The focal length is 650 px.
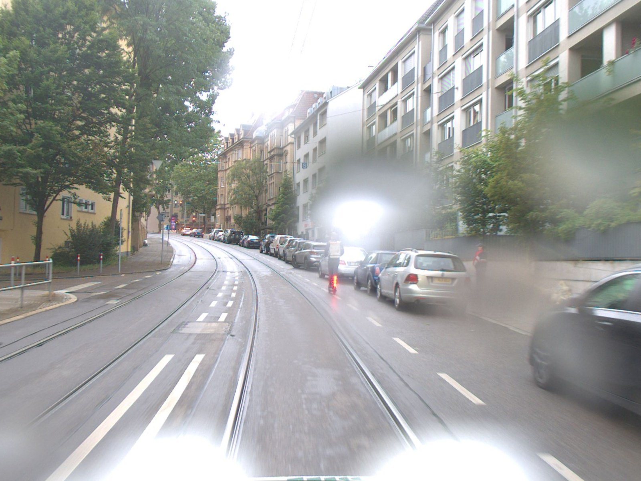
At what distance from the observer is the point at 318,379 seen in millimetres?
7386

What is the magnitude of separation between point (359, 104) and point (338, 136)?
12.9 ft

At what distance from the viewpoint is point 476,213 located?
911 inches

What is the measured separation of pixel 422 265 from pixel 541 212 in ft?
19.7

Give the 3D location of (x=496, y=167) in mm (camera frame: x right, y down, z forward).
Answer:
(5826, -2315, 21604)

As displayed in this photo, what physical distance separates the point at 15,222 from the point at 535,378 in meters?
31.8

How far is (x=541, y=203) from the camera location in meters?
20.1

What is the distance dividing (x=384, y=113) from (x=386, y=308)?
38.7 m

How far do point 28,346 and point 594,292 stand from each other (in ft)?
24.6

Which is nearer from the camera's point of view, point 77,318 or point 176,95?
point 77,318

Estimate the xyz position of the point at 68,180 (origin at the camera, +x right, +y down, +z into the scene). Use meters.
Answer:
(-12.47, -2.81, 31.74)

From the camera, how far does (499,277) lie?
23.0 metres

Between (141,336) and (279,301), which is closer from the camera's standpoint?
(141,336)

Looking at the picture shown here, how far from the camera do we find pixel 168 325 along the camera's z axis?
1169 centimetres

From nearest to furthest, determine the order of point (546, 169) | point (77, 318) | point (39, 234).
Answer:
point (77, 318)
point (546, 169)
point (39, 234)

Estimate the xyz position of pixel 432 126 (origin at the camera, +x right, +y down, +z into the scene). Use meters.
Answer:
(7.14, -6.97, 41.59)

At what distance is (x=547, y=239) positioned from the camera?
19990 millimetres

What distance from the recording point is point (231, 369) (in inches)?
304

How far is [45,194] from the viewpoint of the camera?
3136 centimetres

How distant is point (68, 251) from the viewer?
34856 mm

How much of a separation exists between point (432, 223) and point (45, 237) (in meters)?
21.7

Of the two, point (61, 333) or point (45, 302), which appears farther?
point (45, 302)

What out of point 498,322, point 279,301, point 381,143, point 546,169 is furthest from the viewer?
point 381,143
